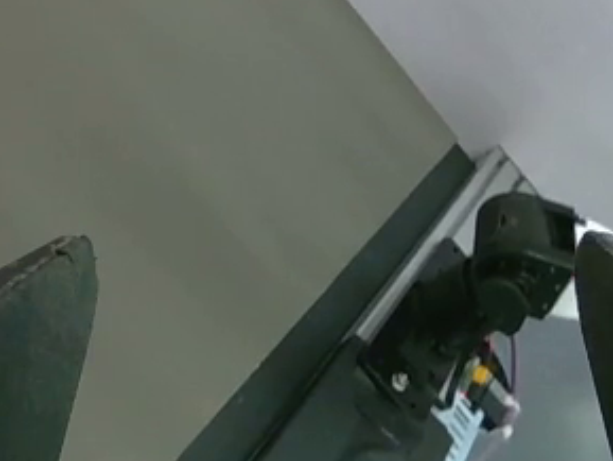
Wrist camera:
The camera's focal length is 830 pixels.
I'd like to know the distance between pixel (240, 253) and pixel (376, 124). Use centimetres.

26.0 centimetres

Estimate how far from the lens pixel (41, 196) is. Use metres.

0.514 metres

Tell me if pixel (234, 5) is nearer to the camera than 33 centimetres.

nope

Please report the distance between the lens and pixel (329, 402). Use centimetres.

59.7 centimetres

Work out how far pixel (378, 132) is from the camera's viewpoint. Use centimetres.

80.4 centimetres

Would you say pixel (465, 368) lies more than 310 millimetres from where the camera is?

yep

